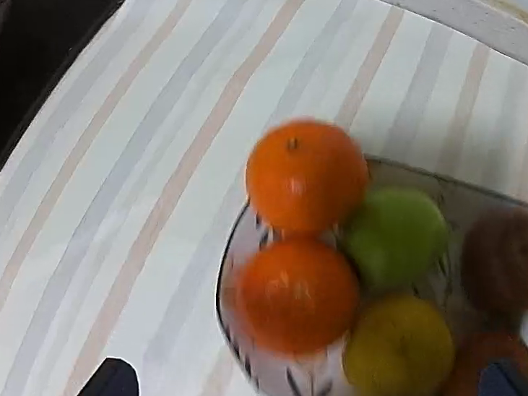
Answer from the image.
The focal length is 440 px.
Is the bright round orange near column 305, row 170 to the right of the brownish round fruit near column 482, row 349 or to the left of it, in the image?
A. right B. left
-> B
If someone slid the bright round orange near column 305, row 170 over to the brownish round fruit near column 482, row 349, would it travel up or down in the frame?
A. up B. down
-> B
The green apple near column 397, row 231 stays put; if you carried the brownish round fruit near column 482, row 349 there, would you move it right or left across the image?
A. left B. right
-> A
Is the bright round orange near column 305, row 170 narrow enough to go between the gripper's fingers at their full opening of 12cm?
A. No B. Yes
-> B
Direction in the image for moving the green apple near column 397, row 231 to the bright round orange near column 305, row 170? Select up or down.
A. up B. down
-> A
